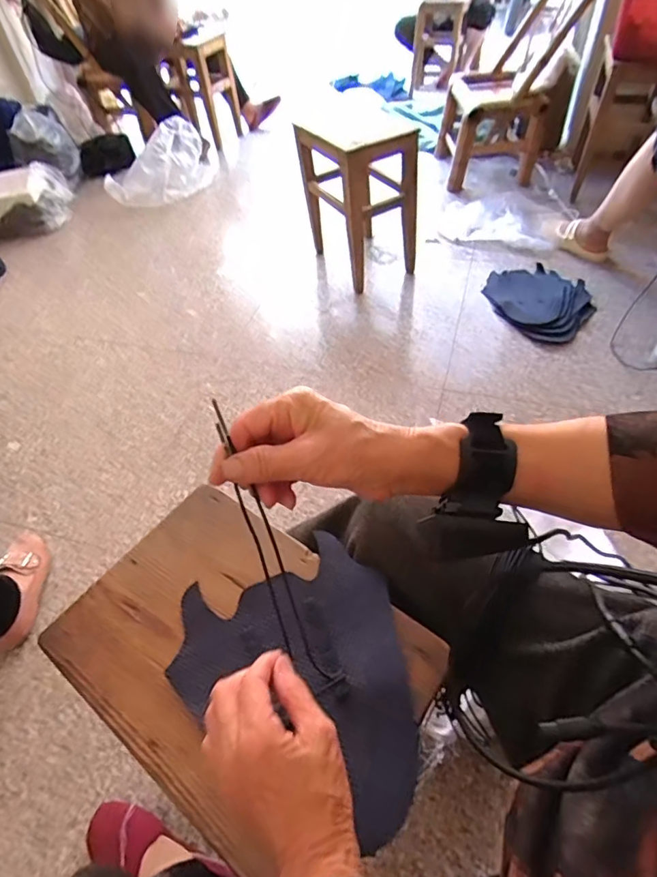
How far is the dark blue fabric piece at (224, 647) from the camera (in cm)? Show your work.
Edge pixels: (183, 595), (416, 786)
Actual size ≈ 27.5 cm
Size in the image = √((416 - 183)² + (786 - 595)²) = 301 px
Focal length ≈ 490 px
Distance from the camera = focal length · actual size / size in the image = 490 · 27.5 / 301 = 44.8 cm
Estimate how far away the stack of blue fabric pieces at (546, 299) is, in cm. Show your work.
Edge pixels: (490, 272), (575, 338)
Actual size ≈ 30.3 cm
Size in the image = √((575 - 490)² + (338 - 272)²) = 108 px
Distance from the camera = focal length · actual size / size in the image = 490 · 30.3 / 108 = 137.5 cm
